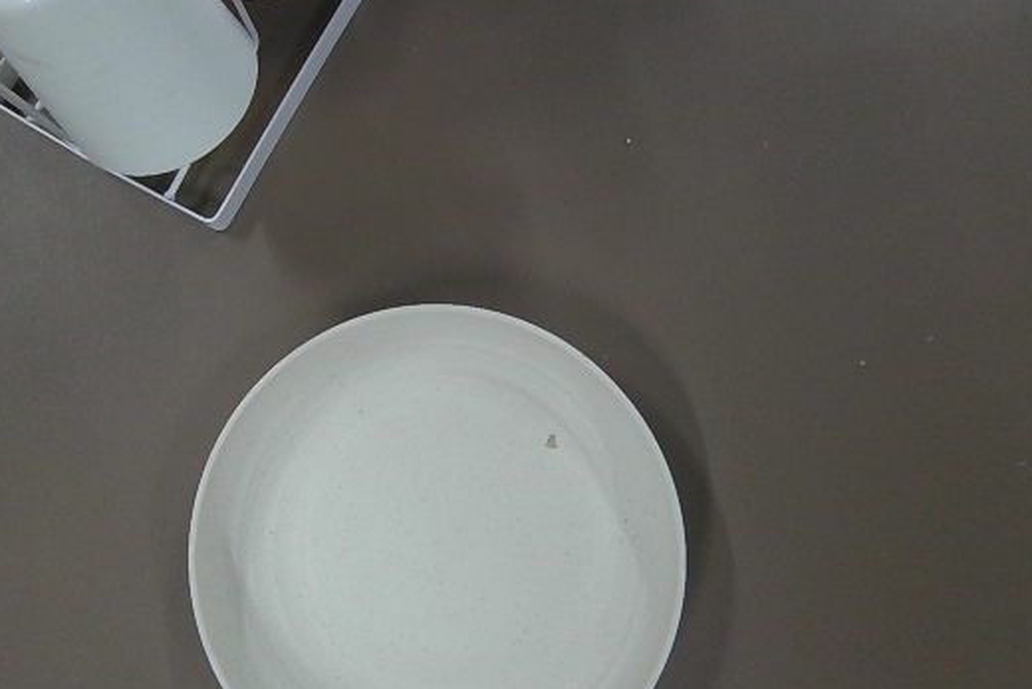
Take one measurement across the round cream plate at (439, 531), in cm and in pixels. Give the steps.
Physical size ≈ 19.7 cm
Opposite edges: (191, 559), (685, 559)
Size in the image = 685 − 191 = 494 px
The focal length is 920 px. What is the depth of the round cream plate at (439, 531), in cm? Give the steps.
Depth = focal length × physical size ÷ size in the image = 920 × 19.7 ÷ 494 = 36.7 cm
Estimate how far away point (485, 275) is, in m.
0.41
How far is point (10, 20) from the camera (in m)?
0.27
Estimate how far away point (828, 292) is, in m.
0.39
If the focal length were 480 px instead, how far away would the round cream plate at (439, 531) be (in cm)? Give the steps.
Depth = focal length × physical size ÷ size in the image = 480 × 19.7 ÷ 494 = 19.1 cm
